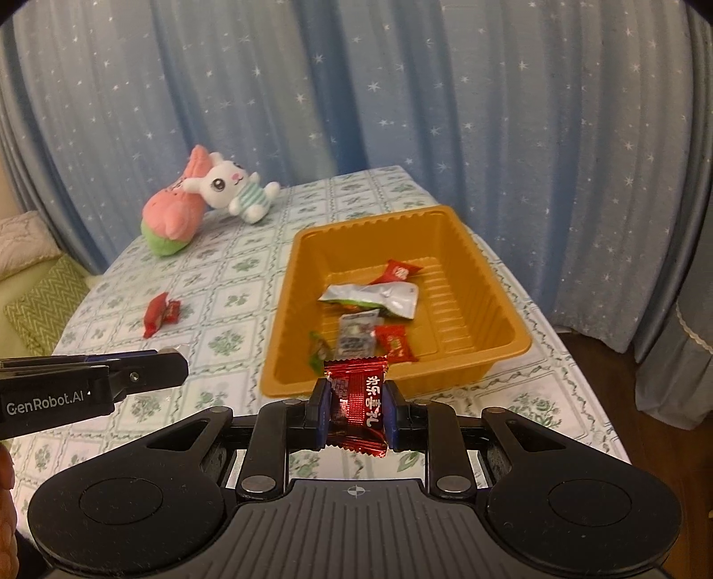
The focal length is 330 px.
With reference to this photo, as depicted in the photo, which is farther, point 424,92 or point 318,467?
point 424,92

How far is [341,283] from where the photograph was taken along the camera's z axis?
44.8 cm

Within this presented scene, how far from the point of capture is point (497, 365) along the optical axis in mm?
295

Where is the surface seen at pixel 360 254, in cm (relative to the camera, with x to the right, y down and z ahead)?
(0.7, -7.4, 45.2)

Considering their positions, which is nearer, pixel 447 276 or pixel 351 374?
pixel 351 374

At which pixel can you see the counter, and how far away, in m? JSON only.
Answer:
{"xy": [232, 338], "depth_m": 0.403}

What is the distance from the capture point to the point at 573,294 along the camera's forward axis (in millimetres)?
1081

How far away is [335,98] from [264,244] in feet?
1.59

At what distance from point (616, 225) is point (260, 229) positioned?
3.517 ft

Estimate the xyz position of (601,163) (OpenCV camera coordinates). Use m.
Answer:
(0.747, -0.440, 0.737)

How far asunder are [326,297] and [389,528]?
0.34 metres

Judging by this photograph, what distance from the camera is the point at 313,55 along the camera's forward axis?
674 millimetres

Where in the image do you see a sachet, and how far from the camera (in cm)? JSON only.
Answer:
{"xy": [356, 334], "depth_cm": 33.4}

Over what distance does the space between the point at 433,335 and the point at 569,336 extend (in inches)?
46.40

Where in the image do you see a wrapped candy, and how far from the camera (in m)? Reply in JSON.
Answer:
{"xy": [356, 405], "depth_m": 0.131}

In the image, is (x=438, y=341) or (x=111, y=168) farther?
(x=111, y=168)

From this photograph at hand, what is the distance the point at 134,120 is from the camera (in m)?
0.78

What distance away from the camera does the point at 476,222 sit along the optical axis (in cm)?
92.2

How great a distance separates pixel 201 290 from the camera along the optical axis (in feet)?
1.64

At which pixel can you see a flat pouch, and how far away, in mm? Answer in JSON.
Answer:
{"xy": [374, 297], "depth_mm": 370}

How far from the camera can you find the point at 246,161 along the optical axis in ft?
2.85
